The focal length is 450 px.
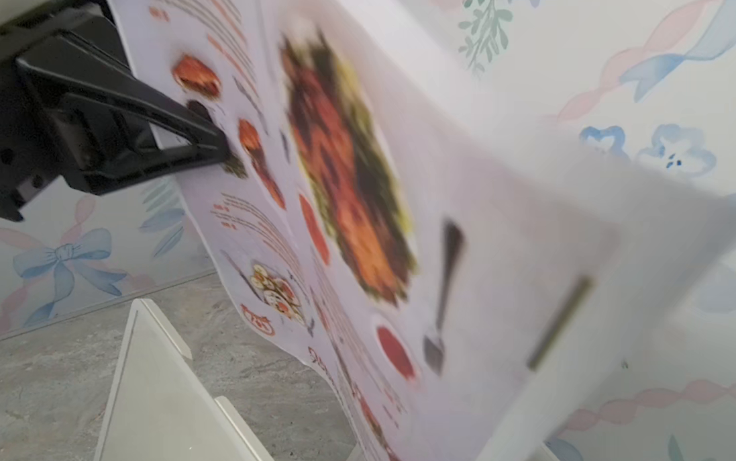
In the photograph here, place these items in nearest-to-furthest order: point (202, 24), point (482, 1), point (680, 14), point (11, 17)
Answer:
point (202, 24), point (11, 17), point (680, 14), point (482, 1)

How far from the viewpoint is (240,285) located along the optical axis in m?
0.301

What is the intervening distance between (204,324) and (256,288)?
0.588 m

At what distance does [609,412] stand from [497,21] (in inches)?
19.36

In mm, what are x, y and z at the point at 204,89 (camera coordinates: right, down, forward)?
(-67, -54, 196)

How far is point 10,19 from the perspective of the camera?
212 mm

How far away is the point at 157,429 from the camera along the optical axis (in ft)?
1.336

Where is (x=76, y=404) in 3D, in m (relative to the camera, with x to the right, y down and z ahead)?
(-0.411, 0.233, 0.660)

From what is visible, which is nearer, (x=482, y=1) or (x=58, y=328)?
(x=482, y=1)

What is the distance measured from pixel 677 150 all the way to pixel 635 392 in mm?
277

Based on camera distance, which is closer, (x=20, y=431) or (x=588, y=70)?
(x=588, y=70)

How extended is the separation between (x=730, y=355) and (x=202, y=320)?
784 millimetres

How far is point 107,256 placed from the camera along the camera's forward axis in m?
0.858

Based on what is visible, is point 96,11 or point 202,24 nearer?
point 202,24

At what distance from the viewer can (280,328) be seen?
1.004ft

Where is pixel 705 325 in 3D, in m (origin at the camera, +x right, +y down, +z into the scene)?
(0.369, 0.097, 0.458)

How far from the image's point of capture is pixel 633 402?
20.84 inches

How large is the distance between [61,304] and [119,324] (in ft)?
0.431

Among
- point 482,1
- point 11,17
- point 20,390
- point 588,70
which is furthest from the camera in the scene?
point 20,390

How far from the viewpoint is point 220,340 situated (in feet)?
2.614

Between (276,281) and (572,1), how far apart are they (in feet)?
1.488

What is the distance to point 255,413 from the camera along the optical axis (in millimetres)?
690

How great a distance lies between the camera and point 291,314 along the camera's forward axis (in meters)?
0.281
